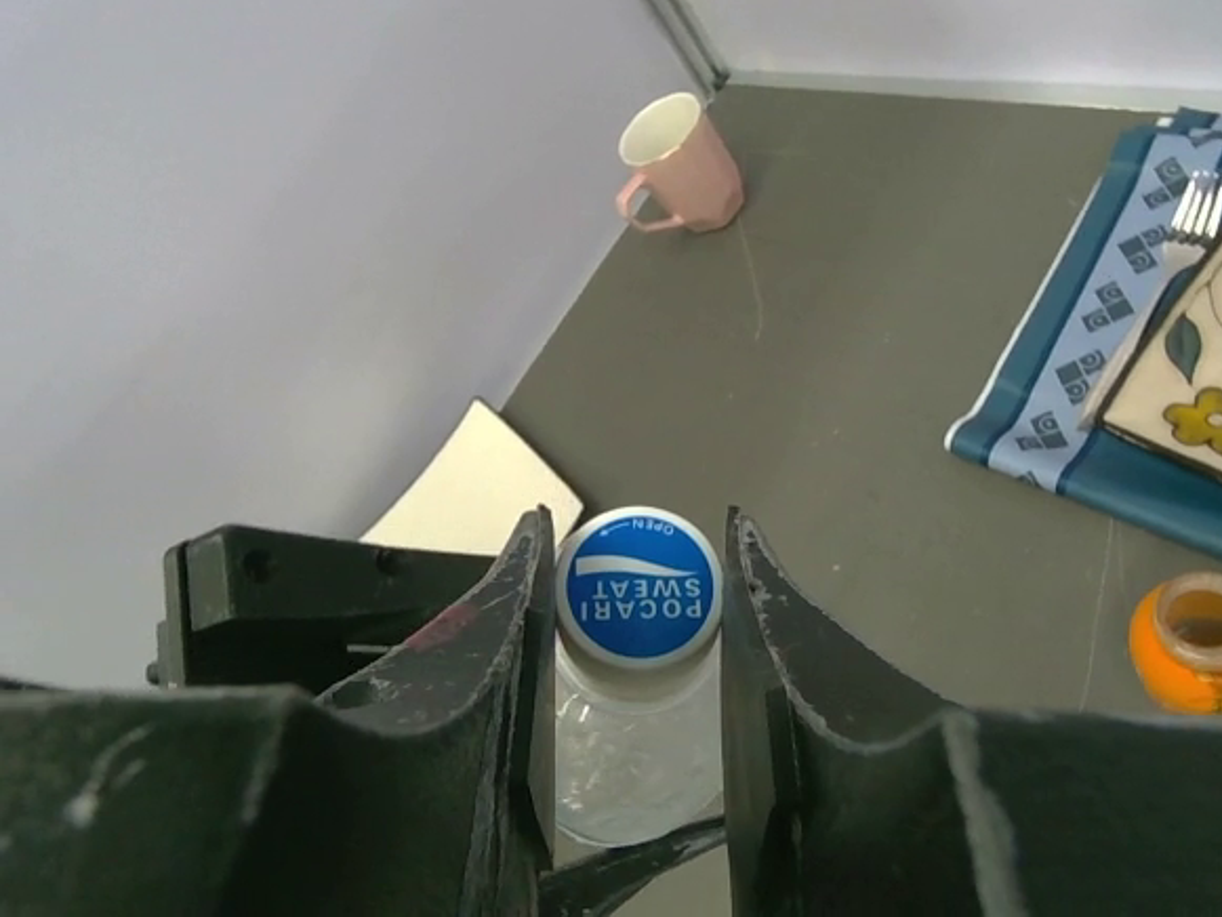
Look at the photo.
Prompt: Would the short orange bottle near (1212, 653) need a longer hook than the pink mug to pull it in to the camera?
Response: No

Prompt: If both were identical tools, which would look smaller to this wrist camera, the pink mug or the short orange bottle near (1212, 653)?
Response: The pink mug

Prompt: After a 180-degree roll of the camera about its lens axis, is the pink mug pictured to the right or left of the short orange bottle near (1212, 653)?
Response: Right

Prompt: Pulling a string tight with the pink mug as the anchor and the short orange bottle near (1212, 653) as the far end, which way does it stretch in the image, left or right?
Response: Right

